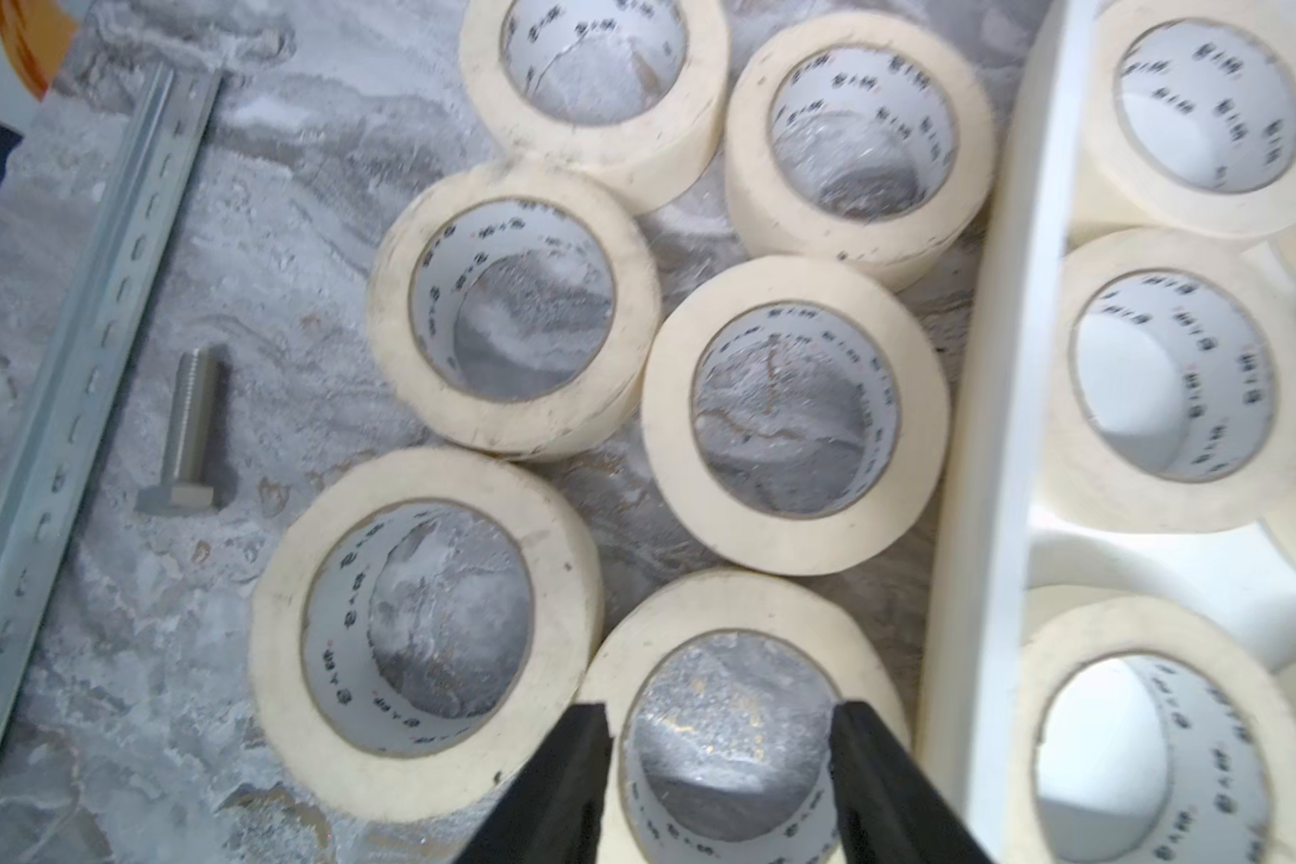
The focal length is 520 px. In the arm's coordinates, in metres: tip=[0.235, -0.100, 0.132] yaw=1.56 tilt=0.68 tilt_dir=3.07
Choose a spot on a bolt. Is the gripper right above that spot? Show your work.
Bolt: pixel (177, 498)
Going straight down, the gripper lands at: (705, 638)
Offset right in the image ≈ -0.204 m
Offset up in the image ≈ 0.051 m
Image right, in the arm's axes = (cos(yaw), sin(yaw)) = (cos(1.56), sin(1.56)) = (0.011, 1.000)
Image up, in the arm's axes = (-sin(yaw), cos(yaw)) = (-1.000, 0.011)
Move = offset right × image right + offset up × image up = -0.204 × (0.011, 1.000) + 0.051 × (-1.000, 0.011) = (-0.053, -0.203) m
New position = tip + move = (0.235, -0.100) + (-0.053, -0.203) = (0.182, -0.303) m
Length of the move = √((-0.053)² + (-0.203)²) = 0.210 m
Lined up (within 0.02 m)? 0.210 ≥ 0.02, so no
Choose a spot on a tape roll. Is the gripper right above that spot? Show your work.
Tape roll: pixel (395, 762)
Going straight down, the gripper lands at: (705, 638)
Offset right in the image ≈ -0.103 m
Offset up in the image ≈ -0.032 m
Image right, in the arm's axes = (cos(yaw), sin(yaw)) = (cos(1.56), sin(1.56)) = (0.011, 1.000)
Image up, in the arm's axes = (-sin(yaw), cos(yaw)) = (-1.000, 0.011)
Move = offset right × image right + offset up × image up = -0.103 × (0.011, 1.000) + (-0.032) × (-1.000, 0.011) = (0.031, -0.103) m
New position = tip + move = (0.235, -0.100) + (0.031, -0.103) = (0.266, -0.203) m
Length of the move = √(0.031² + (-0.103)²) = 0.108 m
Lined up (within 0.02 m)? 0.108 ≥ 0.02, so no
